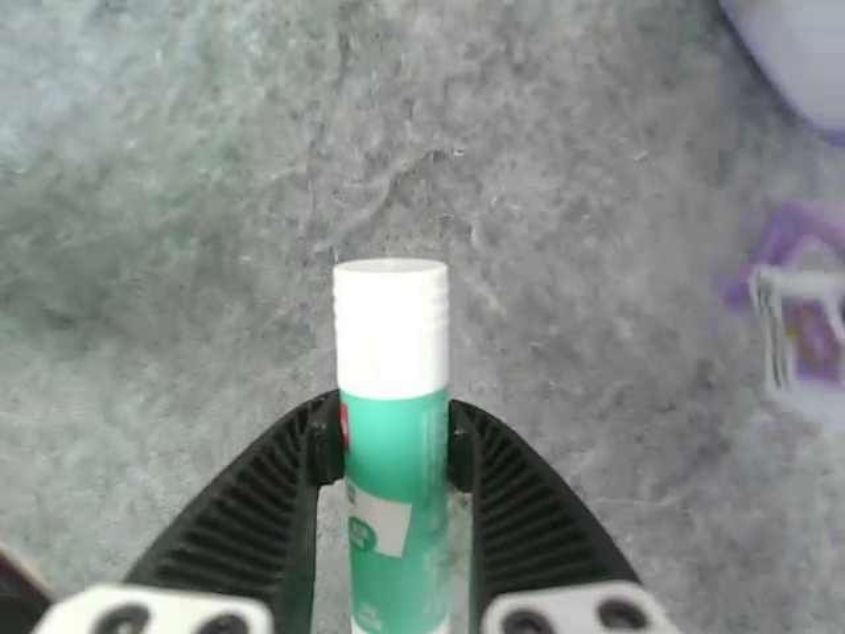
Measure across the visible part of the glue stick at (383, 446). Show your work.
Actual span ~ 2.0 cm
Edge pixels: (347, 446), (446, 446)
Span in the image = 446 - 347 = 99 px
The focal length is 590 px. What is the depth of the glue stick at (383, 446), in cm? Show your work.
Distance from the camera = focal length * actual span / span in the image = 590 * 2.0 / 99 = 11.9 cm
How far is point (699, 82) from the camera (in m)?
0.186
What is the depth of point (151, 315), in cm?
19.3
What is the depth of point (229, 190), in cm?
18.7
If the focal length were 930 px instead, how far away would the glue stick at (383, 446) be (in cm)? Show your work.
Distance from the camera = focal length * actual span / span in the image = 930 * 2.0 / 99 = 18.8 cm
